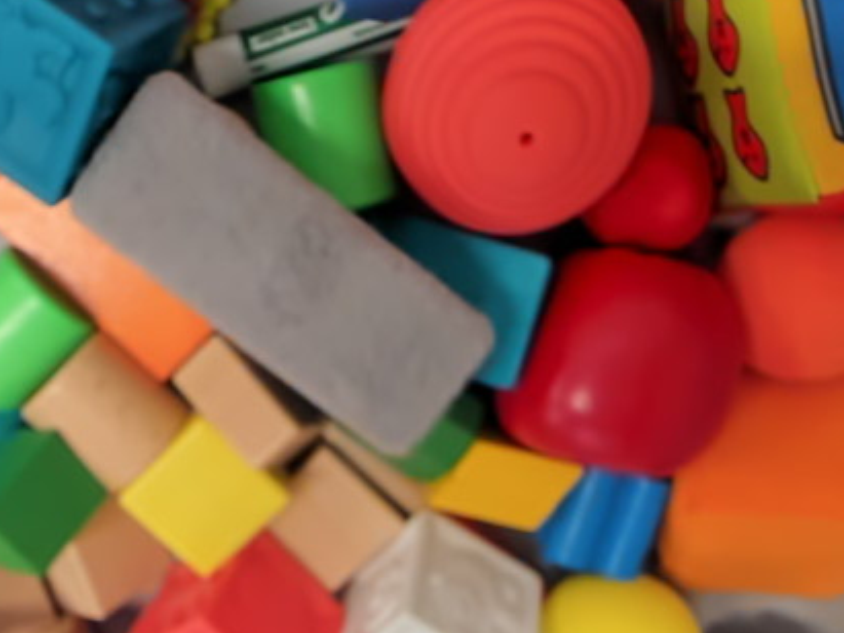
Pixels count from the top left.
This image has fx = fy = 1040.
width across the grey rectangular block at pixel (x=181, y=188) = 5.0 centimetres.
the grey rectangular block at pixel (x=181, y=188) tip-to-tip length = 12.7 centimetres.
the soft ABC cube at pixel (x=44, y=29) camera range = 28.0 centimetres.
